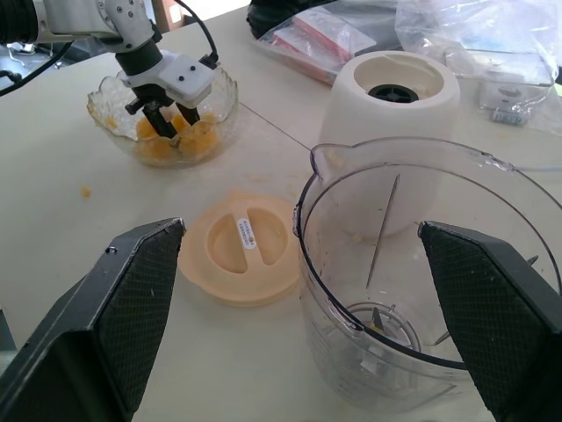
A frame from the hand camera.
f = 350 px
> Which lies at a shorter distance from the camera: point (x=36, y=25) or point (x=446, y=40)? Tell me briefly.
The closer one is point (x=36, y=25).
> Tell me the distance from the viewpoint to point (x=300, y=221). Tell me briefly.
Roughly 15.5 cm from the viewpoint.
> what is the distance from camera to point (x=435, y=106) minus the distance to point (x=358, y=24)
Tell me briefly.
Close to -30.5 cm.
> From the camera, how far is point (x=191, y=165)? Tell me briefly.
I'd estimate 43.7 cm.
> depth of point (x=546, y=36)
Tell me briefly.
Roughly 52.4 cm from the viewpoint.
